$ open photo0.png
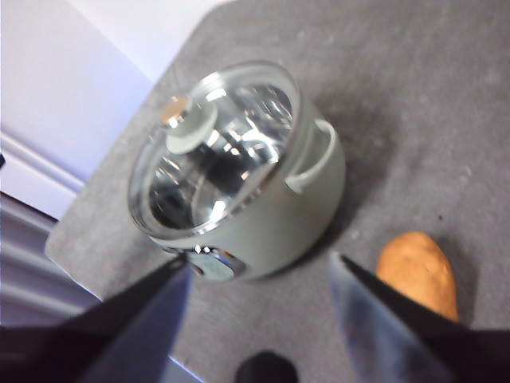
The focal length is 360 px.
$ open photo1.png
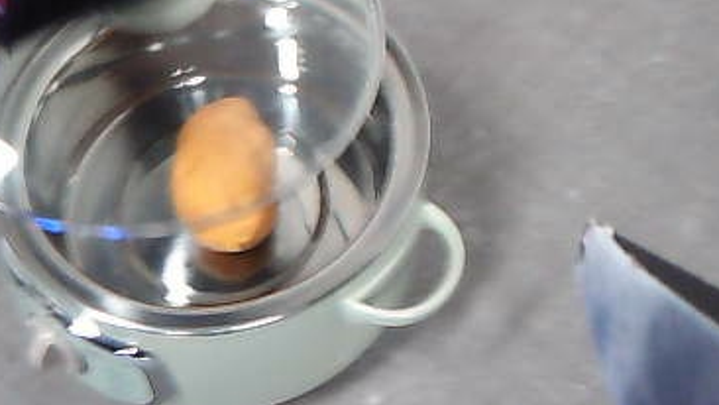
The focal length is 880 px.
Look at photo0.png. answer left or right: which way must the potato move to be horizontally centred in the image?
left

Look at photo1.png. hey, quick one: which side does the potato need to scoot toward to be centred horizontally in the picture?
right

